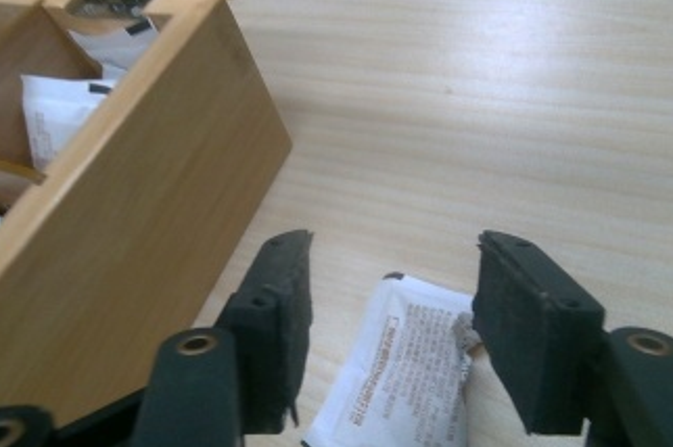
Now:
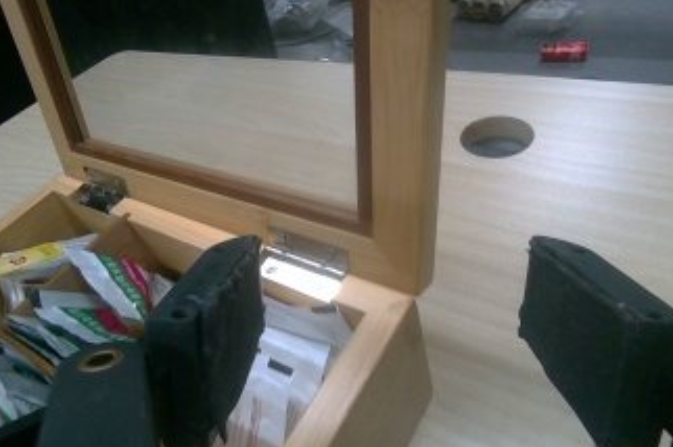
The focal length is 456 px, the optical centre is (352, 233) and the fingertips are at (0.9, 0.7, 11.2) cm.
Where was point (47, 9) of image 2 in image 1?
out of view
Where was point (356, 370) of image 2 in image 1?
[159, 57]
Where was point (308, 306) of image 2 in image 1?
[123, 28]
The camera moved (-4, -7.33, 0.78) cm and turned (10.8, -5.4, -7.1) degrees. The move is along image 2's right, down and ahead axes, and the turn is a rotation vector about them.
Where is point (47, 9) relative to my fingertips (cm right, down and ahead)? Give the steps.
Match in image 1: out of view, so can't triangulate
Depth ≈ 21.4 cm
Right of the camera ≈ -14.5 cm
Down from the camera ≈ -10.7 cm
Offset = (right, down, depth) − fingertips = (-14.5, -10.7, 21.4) − (0.9, 0.7, 11.2) = (-15.4, -11.4, 10.2) cm
Between the fingers? no
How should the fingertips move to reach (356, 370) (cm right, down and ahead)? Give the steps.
Match in image 1: (159, 57)
Lens distortion: small
Corrected for the turn = (159, 57) rotated by (-10.8, 5.4, 7.1) degrees = (233, 136)
Disparity in y = 136 − 370 = -234 px
Pixels from centre = 136 − 233 = -97 px
Depth = (focal length × move down − pixels from centre × move ahead) / disparity = (456 × (-7.33) − (-97) × 0.78) / (-234) = (-3342.48 − (-75.66)) / (-234) = -3266.82 / (-234) = 14.0 cm
Right of the camera = (x − centre x) × depth / focal length = (356 − 352) × 14.0 / 456 = 0.1 cm
Down from the camera = (y − centre y) × depth / focal length = (370 − 233) × 14.0 / 456 = 4.2 cm
Offset = (right, down, depth) − fingertips = (0.1, 4.2, 14.0) − (0.9, 0.7, 11.2) = (-0.8, 3.5, 2.8) cm
Between the fingers? no
